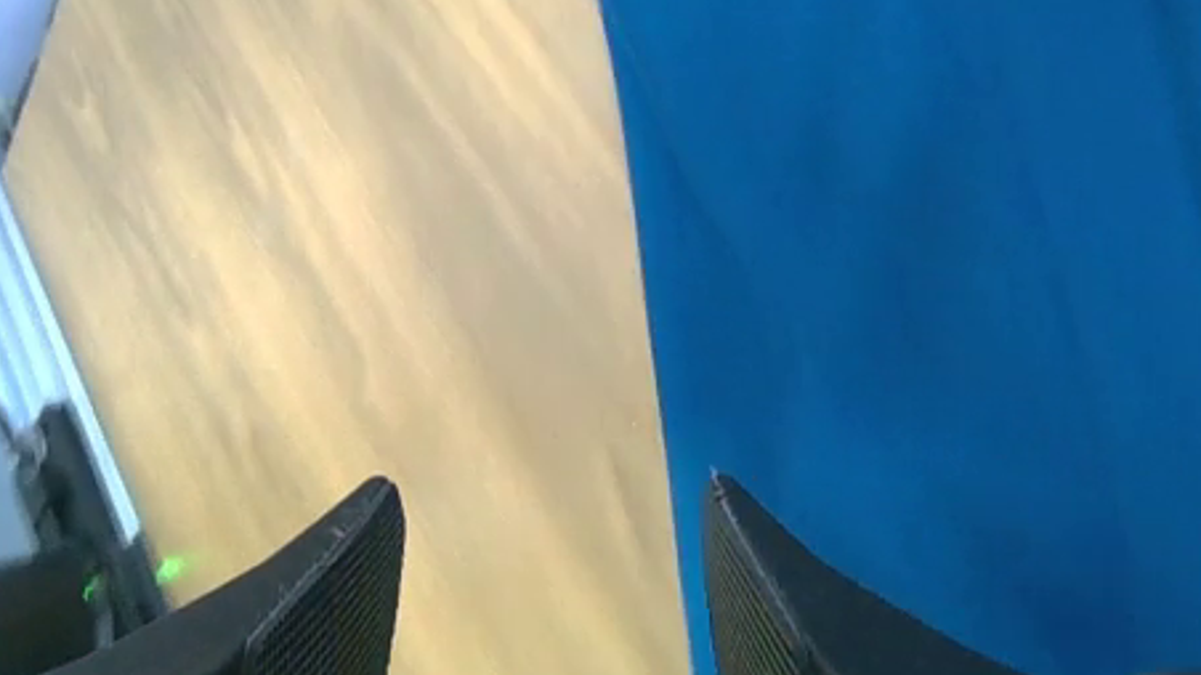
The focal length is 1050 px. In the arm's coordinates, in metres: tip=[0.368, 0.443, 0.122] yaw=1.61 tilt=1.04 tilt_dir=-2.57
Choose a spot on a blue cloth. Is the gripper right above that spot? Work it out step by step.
Blue cloth: at (1021, 27)
Spot straight below the gripper: (862, 436)
Gap right in the picture ≈ 0.036 m
Gap up in the picture ≈ 0.079 m
Picture right, in the arm's axes = (cos(yaw), sin(yaw)) = (cos(1.61), sin(1.61)) = (-0.039, 0.999)
Picture up, in the arm's axes = (-sin(yaw), cos(yaw)) = (-0.999, -0.039)
Move = gap right × picture right + gap up × picture up = 0.036 × (-0.039, 0.999) + 0.079 × (-0.999, -0.039) = (-0.080, 0.033) m
New position = tip + move = (0.368, 0.443) + (-0.080, 0.033) = (0.288, 0.476) m
Distance to move = √((-0.080)² + 0.033²) = 0.087 m
Lined up (within 0.02 m)? 0.087 ≥ 0.02, so no
